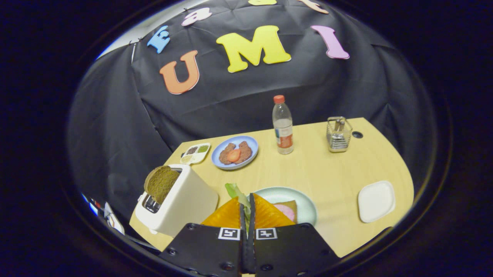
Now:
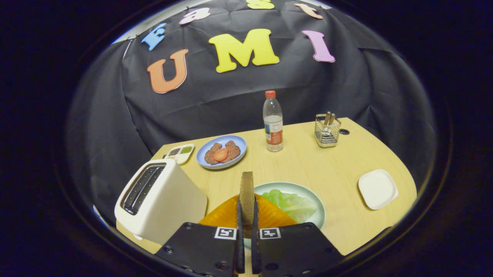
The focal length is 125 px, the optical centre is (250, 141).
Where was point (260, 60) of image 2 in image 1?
[272, 58]
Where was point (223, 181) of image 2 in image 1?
[234, 181]
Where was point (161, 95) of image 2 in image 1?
[177, 96]
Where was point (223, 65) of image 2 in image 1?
[234, 65]
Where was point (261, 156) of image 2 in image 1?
[271, 157]
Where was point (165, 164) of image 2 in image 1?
[180, 169]
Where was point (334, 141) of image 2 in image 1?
[345, 146]
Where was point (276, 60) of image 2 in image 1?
[288, 57]
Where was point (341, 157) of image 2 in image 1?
[348, 164]
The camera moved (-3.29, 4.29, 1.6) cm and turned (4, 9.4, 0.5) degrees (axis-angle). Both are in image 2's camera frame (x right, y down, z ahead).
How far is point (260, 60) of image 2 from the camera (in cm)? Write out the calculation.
In image 1: (272, 58)
Lens distortion: too large to triangulate
Estimated depth: about 54.5 cm
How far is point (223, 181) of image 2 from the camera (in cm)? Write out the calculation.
In image 1: (234, 181)
Lens distortion: too large to triangulate
Estimated depth: about 34.9 cm
